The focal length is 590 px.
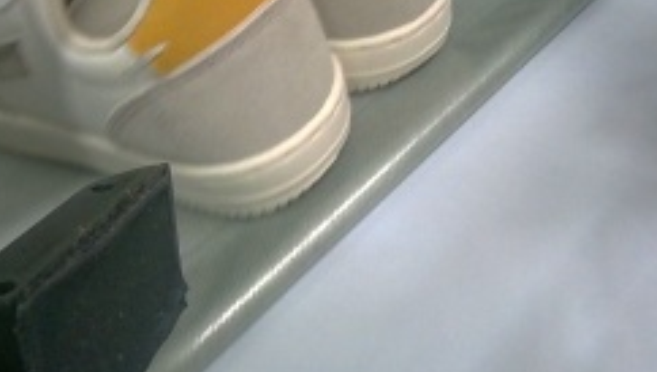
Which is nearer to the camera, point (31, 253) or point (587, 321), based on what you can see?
point (31, 253)

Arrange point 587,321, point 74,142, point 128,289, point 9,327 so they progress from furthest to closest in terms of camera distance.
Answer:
point 74,142
point 587,321
point 128,289
point 9,327

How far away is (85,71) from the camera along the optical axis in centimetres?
14.1

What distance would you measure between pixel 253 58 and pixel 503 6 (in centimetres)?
11.7

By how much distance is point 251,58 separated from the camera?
0.139 metres

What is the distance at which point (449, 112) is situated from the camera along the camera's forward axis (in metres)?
0.183

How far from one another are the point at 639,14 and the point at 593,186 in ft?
0.277

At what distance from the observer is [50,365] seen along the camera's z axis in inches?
2.81

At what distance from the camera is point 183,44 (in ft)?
0.435

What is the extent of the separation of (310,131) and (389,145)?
3.1 centimetres

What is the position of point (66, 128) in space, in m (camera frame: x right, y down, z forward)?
(-0.071, -0.016, 0.169)

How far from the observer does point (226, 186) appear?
157 millimetres

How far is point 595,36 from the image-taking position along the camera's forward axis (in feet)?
0.660

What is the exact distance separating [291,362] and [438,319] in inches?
1.48

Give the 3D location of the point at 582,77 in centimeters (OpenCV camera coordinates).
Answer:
(8.5, -3.7, 19.0)

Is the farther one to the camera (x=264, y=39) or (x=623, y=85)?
(x=623, y=85)

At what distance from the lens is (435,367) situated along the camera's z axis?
0.455ft

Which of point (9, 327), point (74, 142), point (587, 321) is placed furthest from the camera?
point (74, 142)

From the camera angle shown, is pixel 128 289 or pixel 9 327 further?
pixel 128 289

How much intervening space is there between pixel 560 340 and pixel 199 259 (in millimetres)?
96

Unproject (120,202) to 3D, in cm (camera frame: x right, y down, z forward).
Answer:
(-3.0, 0.2, 8.8)

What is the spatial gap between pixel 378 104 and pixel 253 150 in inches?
2.19

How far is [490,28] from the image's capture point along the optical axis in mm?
206
